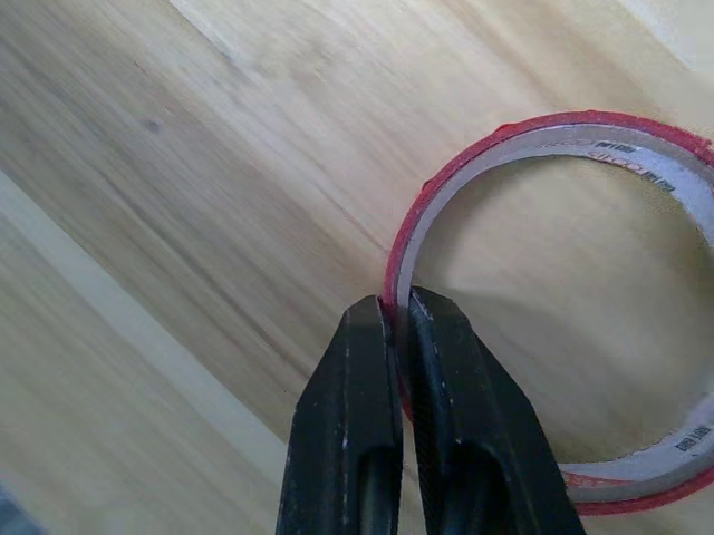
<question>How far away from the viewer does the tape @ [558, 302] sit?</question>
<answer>Estimated at 0.103 metres.</answer>
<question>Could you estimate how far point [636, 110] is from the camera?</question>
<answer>I'd estimate 0.103 metres.</answer>
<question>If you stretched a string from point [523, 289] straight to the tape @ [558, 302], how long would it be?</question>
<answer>Best guess: 0.009 metres.</answer>
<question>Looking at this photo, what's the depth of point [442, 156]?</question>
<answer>Estimated at 0.105 metres.</answer>
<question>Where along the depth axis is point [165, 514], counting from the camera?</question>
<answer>About 0.111 metres from the camera.</answer>
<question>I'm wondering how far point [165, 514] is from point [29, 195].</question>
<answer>Roughly 0.089 metres.</answer>
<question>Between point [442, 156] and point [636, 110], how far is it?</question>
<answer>0.047 metres or so.</answer>
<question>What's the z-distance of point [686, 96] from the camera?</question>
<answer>0.103 metres from the camera.</answer>
